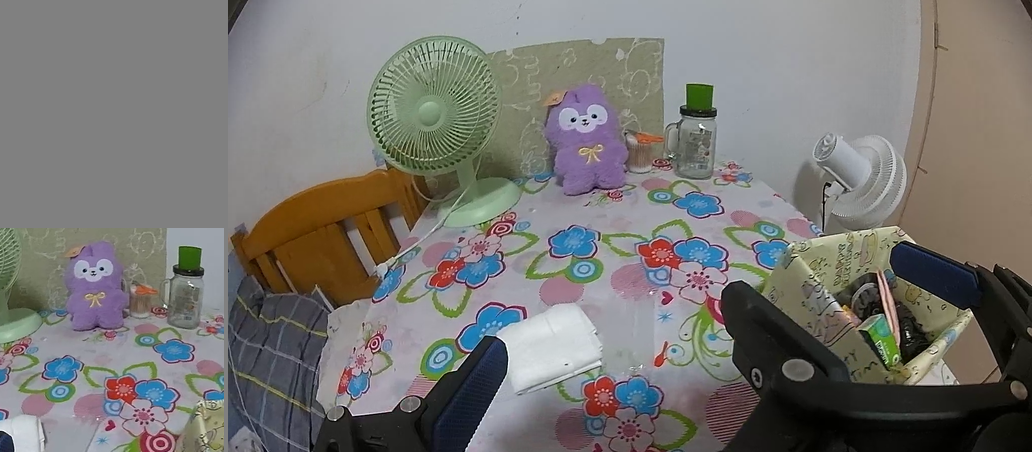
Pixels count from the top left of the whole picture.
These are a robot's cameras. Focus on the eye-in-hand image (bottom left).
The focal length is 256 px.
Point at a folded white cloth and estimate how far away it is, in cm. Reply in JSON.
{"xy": [21, 442], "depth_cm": 29.0}
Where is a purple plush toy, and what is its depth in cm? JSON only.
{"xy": [96, 286], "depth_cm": 56.0}
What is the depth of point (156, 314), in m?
0.66
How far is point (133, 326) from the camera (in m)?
0.60
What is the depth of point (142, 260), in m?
0.64
